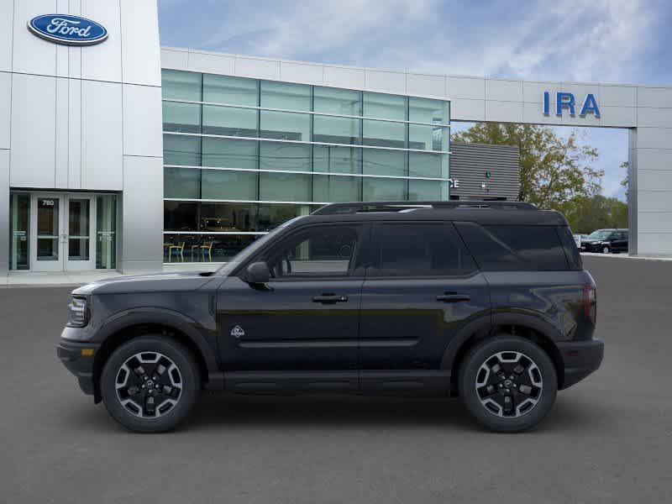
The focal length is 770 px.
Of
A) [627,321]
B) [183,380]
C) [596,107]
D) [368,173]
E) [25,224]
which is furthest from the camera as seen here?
[596,107]

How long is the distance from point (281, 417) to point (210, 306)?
1.25 meters

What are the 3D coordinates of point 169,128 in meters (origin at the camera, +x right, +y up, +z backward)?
(-6.49, 4.82, -29.78)

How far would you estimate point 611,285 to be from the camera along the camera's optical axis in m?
22.5

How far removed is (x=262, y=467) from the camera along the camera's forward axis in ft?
16.6

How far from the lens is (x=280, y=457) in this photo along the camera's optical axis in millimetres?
5301

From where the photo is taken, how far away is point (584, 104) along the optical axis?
44.5 metres

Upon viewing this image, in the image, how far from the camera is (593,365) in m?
6.07

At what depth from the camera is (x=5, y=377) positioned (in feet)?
26.6

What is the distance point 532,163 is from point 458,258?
68.5m

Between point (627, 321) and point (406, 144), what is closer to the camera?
point (627, 321)

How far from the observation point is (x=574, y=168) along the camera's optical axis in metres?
73.0

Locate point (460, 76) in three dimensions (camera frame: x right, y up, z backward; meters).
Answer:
(6.88, 9.66, -42.22)

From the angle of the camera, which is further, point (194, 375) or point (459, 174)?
point (459, 174)

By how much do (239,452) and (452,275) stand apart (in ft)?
7.07

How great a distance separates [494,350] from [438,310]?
1.75ft

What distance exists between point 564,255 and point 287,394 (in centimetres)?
247

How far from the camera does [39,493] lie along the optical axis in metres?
4.52

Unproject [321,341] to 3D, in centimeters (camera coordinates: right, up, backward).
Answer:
(-11, -70, -595)

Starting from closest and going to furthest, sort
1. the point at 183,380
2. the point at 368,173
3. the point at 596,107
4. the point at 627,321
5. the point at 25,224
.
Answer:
the point at 183,380
the point at 627,321
the point at 25,224
the point at 368,173
the point at 596,107

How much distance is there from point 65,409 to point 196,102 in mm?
24782

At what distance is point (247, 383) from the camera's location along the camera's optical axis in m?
5.92
